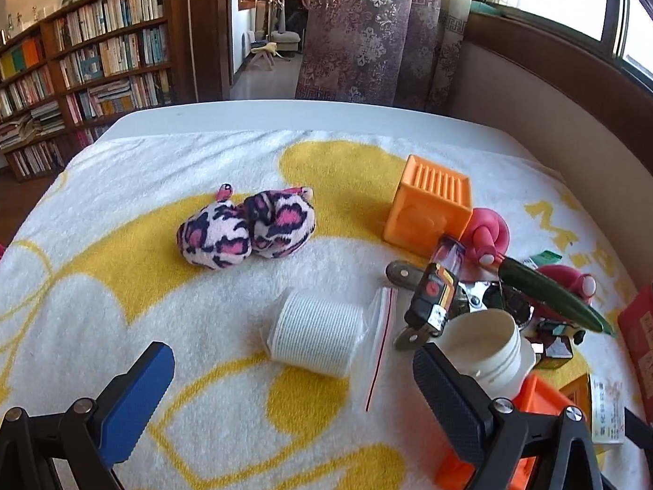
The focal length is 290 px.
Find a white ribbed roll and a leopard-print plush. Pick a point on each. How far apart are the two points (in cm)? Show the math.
White ribbed roll: pixel (317, 336), depth ≈ 12.3 cm
Leopard-print plush: pixel (246, 228), depth ≈ 16.8 cm
Difference in the image plane ≈ 6.5 cm
Depth difference = 16.8 − 12.3 = 4.5 cm
Distance = √(difference in the image plane² + depth difference²) = √(6.5² + 4.5²) = 7.9 cm
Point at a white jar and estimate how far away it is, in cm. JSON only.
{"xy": [485, 347], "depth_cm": 10.8}
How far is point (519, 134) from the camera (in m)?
0.46
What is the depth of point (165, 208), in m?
0.22
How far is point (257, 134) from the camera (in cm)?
32.0
